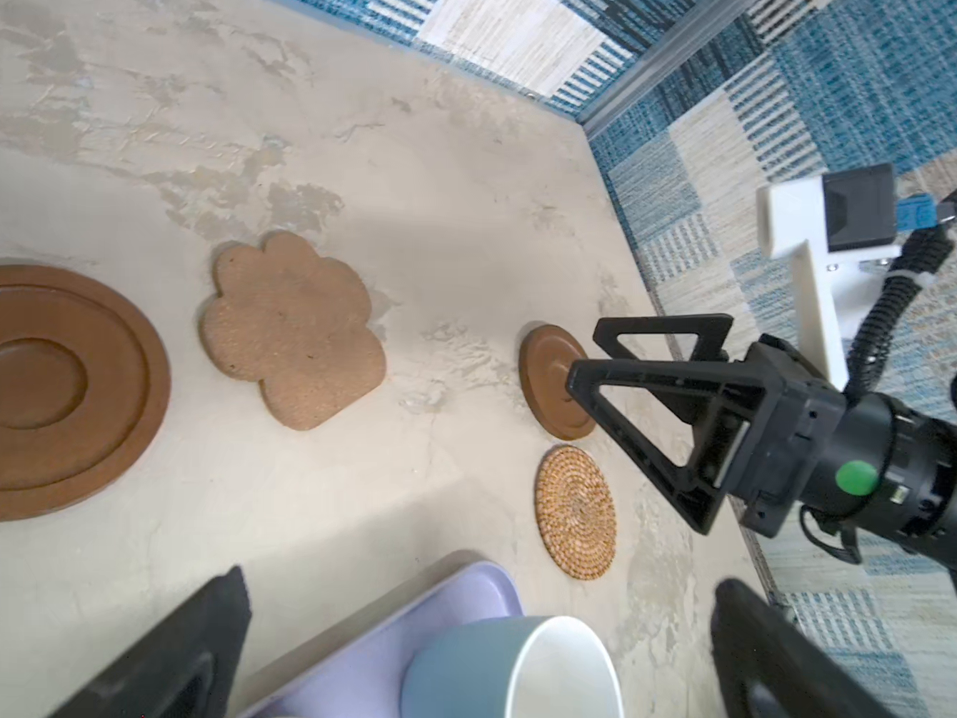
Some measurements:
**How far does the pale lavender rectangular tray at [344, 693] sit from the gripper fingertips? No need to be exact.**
Distance is 226 millimeters.

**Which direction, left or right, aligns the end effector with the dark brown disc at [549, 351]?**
right

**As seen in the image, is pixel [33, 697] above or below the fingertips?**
Pixel [33, 697] appears below the fingertips in the image.

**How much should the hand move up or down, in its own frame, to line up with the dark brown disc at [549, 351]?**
The TCP, moving up or down in the gripper frame to center on the dark brown disc at [549, 351], needs to go 143 millimeters down.

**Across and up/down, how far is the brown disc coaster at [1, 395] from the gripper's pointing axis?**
The gripper should go 208 millimeters to the left and 31 millimeters down.

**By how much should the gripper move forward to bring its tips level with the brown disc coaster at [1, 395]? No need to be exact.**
119 millimeters from the fingertips.

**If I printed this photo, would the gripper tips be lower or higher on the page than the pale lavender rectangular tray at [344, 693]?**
The gripper tips are higher in the photo.

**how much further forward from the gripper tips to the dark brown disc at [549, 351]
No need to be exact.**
About 359 millimeters.

